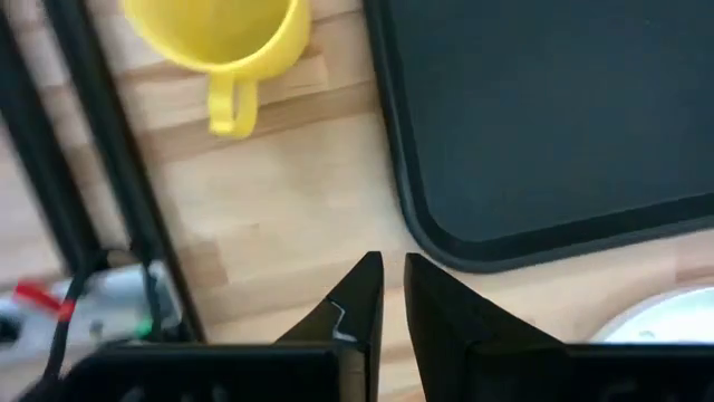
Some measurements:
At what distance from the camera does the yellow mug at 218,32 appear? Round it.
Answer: 26 centimetres or so.
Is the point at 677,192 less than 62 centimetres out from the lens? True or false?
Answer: True.
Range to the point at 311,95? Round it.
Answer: Its depth is about 27 centimetres.
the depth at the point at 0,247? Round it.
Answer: 27 centimetres or so.
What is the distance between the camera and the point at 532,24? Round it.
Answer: About 27 centimetres.
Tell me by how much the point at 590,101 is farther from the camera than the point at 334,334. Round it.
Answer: by 22 centimetres
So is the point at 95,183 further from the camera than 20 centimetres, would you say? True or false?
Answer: True.
